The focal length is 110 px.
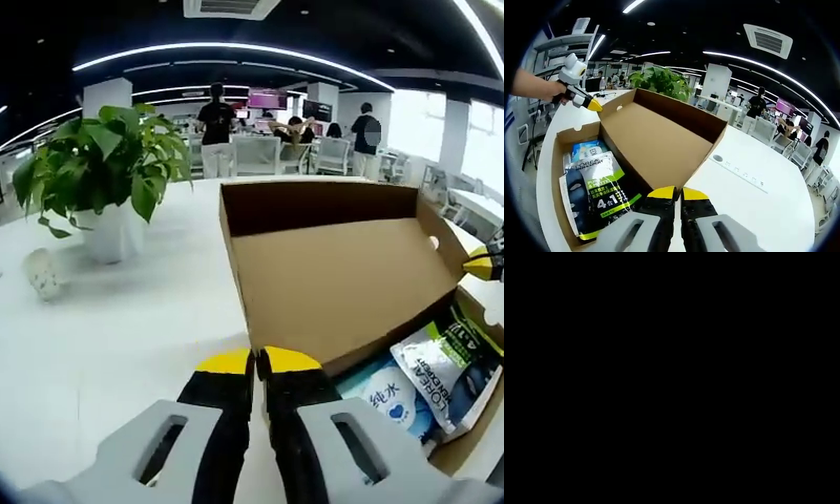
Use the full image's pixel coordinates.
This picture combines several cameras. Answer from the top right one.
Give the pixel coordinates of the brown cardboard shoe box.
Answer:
(561, 141)

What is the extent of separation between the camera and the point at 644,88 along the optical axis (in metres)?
0.53

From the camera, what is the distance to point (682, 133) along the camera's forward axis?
227 mm

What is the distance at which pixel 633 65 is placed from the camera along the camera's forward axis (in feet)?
17.13

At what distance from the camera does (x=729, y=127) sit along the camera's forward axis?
828mm

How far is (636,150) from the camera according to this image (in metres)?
0.20

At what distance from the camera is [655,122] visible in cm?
25.6

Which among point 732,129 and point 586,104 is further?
point 732,129

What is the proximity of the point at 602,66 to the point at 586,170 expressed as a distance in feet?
23.08

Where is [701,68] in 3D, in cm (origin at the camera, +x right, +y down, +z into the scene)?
(133.5, -358.9, 515.8)

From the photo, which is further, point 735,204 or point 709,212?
point 735,204

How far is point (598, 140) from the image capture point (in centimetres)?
27.6

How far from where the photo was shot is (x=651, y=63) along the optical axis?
5540 mm

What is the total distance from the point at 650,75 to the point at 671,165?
17.57 inches

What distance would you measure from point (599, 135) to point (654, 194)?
29.0 cm

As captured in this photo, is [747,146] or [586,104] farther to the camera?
[747,146]

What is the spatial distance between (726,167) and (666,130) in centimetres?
27.0

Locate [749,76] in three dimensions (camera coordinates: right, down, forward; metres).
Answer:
(3.906, -3.124, 4.402)
